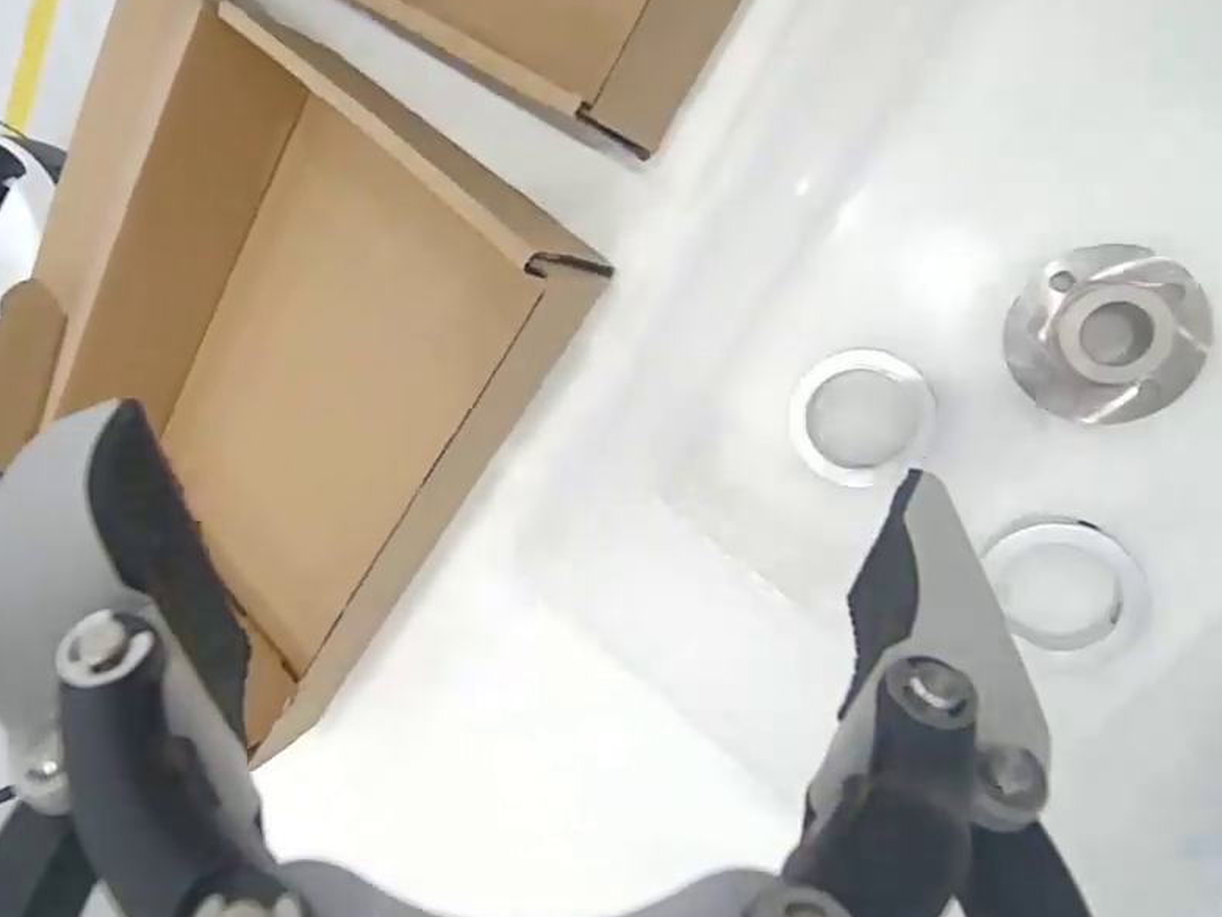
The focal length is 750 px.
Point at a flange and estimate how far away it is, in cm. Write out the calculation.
Pixel: (1105, 330)
Endpoints: (1107, 244), (1107, 424)
Apparent size = 424 − 244 = 180 px
Actual size ≈ 5.6 cm
Distance from the camera = focal length × actual size / apparent size = 750 × 5.6 / 180 = 23.3 cm
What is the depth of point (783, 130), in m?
0.277
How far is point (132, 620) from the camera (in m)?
0.078
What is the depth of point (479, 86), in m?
0.341
